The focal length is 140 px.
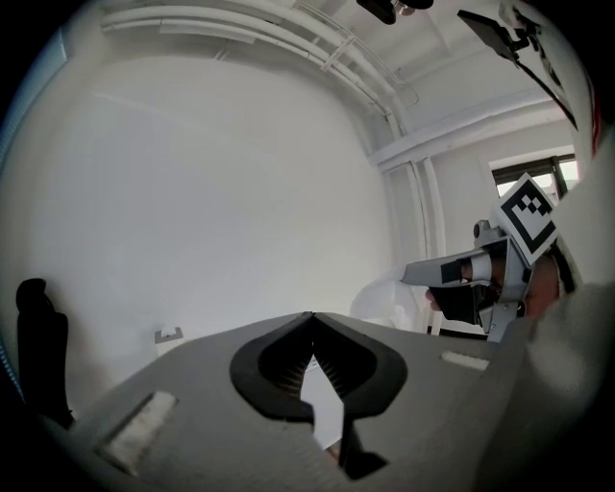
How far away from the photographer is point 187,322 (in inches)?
18.03

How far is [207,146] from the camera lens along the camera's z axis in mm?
553

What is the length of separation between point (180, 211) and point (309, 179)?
0.73m

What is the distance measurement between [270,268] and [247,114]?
3.035ft

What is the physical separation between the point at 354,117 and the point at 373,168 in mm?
698

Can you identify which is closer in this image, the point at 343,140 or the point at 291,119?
the point at 291,119

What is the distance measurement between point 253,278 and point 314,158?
858 millimetres

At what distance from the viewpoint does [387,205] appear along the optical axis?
4.751 feet

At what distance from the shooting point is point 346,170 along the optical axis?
110.2 cm

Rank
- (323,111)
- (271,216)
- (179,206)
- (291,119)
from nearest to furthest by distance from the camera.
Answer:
(179,206)
(271,216)
(291,119)
(323,111)

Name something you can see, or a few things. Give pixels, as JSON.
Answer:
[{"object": "wipe", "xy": [390, 298]}]

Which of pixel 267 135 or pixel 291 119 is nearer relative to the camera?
pixel 267 135

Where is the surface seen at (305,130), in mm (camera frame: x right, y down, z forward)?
(-25, -823, 904)

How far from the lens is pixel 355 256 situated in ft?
3.42

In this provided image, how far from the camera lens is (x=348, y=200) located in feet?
3.50

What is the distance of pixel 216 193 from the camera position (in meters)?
0.58

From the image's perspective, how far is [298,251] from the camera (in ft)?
2.58

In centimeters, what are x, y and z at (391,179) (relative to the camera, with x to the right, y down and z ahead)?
(102.8, -78.8, 157.2)
